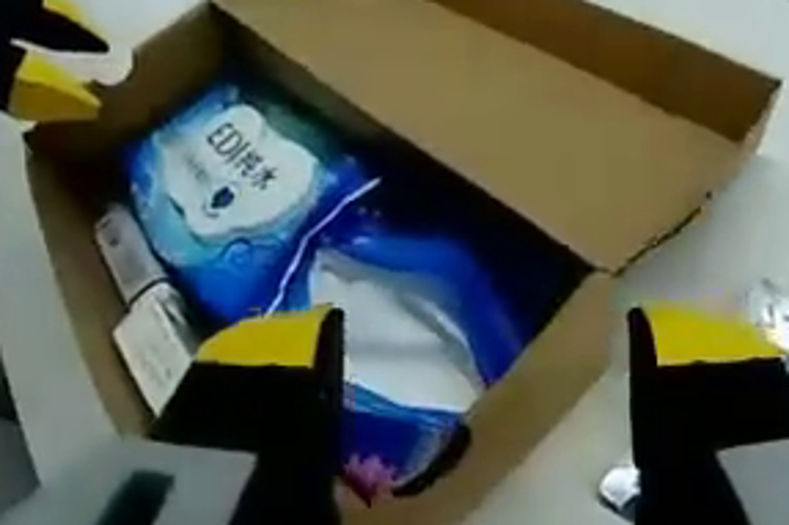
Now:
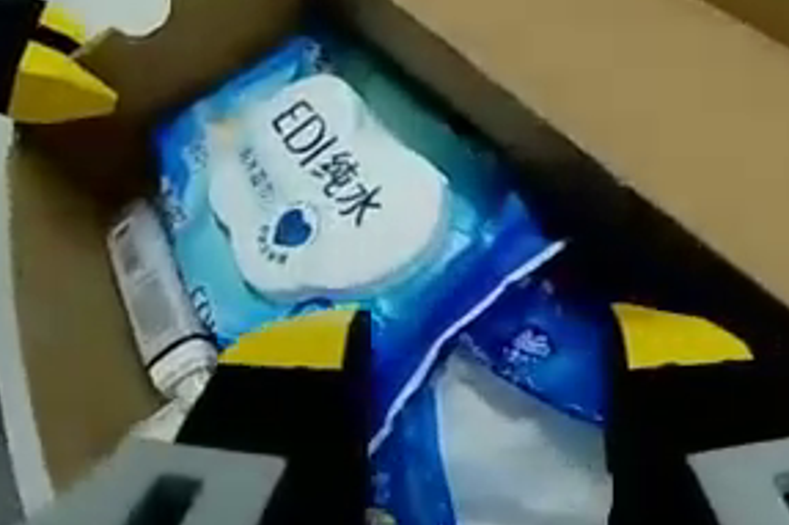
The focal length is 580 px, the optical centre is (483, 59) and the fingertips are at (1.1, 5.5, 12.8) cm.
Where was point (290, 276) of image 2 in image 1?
[221, 224]
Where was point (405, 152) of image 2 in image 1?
[292, 146]
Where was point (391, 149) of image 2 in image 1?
[283, 146]
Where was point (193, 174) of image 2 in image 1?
[154, 180]
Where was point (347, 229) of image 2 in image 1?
[257, 193]
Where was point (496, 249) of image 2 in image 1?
[341, 186]
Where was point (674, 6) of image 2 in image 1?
[482, 42]
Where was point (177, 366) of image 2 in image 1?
[148, 302]
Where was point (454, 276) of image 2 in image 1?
[319, 206]
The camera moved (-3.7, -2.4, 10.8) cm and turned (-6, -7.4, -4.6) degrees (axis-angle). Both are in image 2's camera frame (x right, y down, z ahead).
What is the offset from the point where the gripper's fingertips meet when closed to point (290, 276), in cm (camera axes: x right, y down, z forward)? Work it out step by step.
In image 1: (221, 224)
Lens distortion: noticeable, but triangulation still works here
Without the rotation = (221, 224) rotated by (6, 7.4, 4.6) degrees = (302, 137)
Parallax in y = 137 - 276 = -139 px
Pixels from centre = 137 - 59 = 78 px
Depth = (focal length * move down - pixels from centre * move ahead) / parallax = (580 * (-2.4) - 78 * 10.8) / (-139) = (-1392 - 842.4) / (-139) = -2234.4 / (-139) = 16.1 cm
Right of the camera: about -5.8 cm
Down from the camera: about 6.6 cm
Offset = (right, down, depth) - fingertips = (-5.8, 6.6, 16.1) - (1.1, 5.5, 12.8) = (-6.9, 1.1, 3.3) cm
Between the fingers? no
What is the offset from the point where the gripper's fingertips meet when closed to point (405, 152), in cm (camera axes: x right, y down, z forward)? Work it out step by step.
In image 1: (292, 146)
Lens distortion: small
Without the rotation = (292, 146) rotated by (6, 7.4, 4.6) degrees = (370, 71)
Parallax in y = 71 - 152 = -81 px
Pixels from centre = 71 - 59 = 12 px
Depth = (focal length * move down - pixels from centre * move ahead) / parallax = (580 * (-2.4) - 12 * 10.8) / (-81) = (-1392 - 129.6) / (-81) = -1521.6 / (-81) = 18.8 cm
Right of the camera = (x - centre x) * depth / focal length = (405 - 483) * 18.8 / 580 = -2.5 cm
Down from the camera = (y - centre y) * depth / focal length = (152 - 59) * 18.8 / 580 = 3.0 cm
Offset = (right, down, depth) - fingertips = (-2.5, 3.0, 18.8) - (1.1, 5.5, 12.8) = (-3.6, -2.5, 6.0) cm
Between the fingers? no
